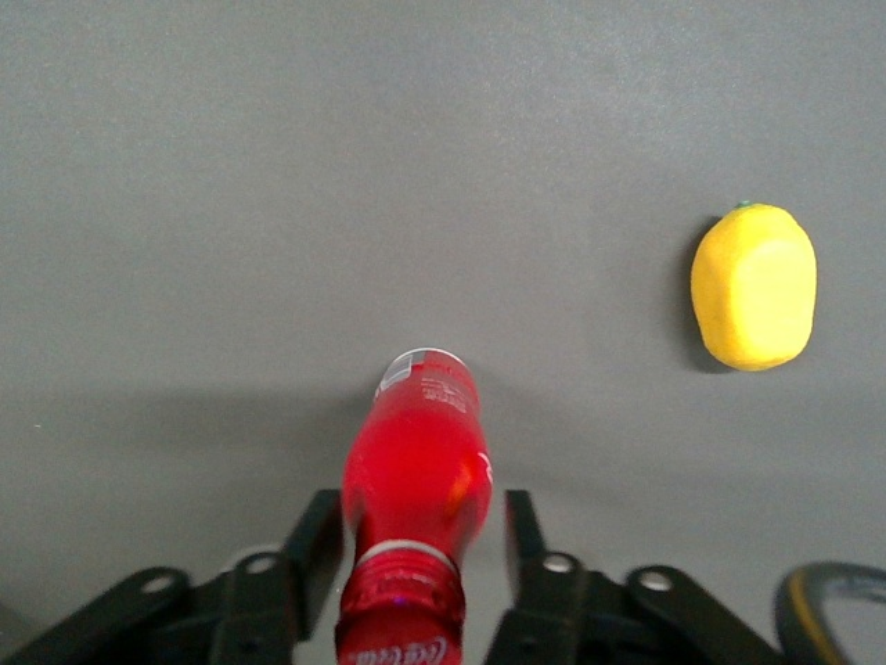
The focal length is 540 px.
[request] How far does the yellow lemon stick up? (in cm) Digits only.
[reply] 3.9
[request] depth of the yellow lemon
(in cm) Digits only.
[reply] 24.4
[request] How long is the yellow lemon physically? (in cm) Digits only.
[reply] 8.0
